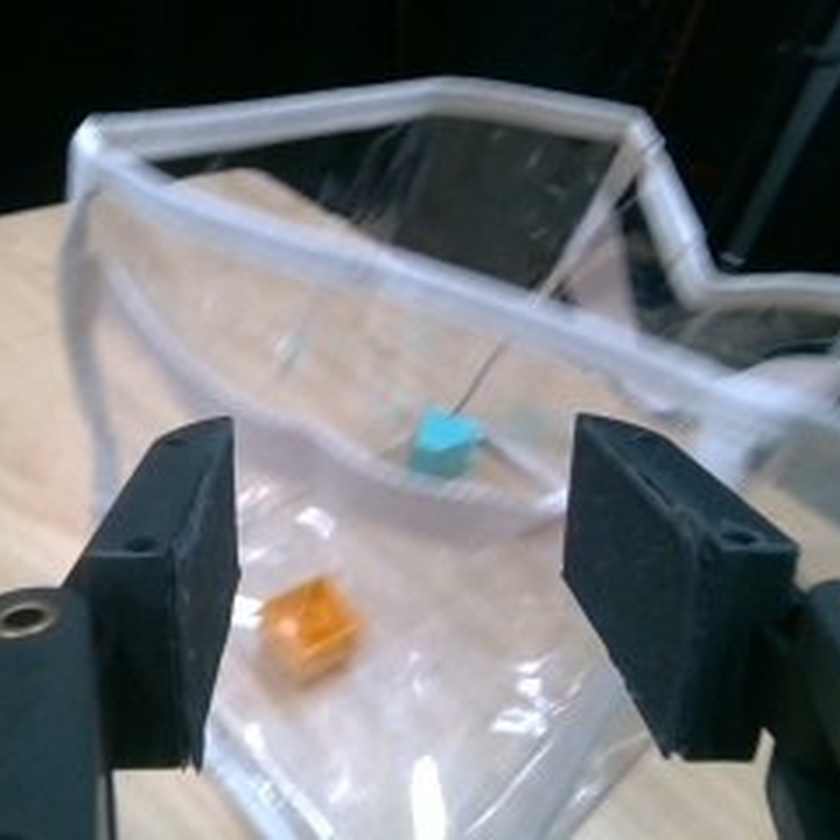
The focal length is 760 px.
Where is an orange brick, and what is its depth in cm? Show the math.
Position in the image: (309, 628)
Edge pixels: (268, 654), (349, 605)
Span in the image = √((349 - 268)² + (654 - 605)²) = 95 px
Physical span ≈ 3.9 cm
Depth = focal length × physical span / span in the image = 760 × 3.9 / 95 = 31.2 cm
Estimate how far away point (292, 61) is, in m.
1.586
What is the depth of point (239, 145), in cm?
23.0
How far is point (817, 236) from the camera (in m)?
1.853
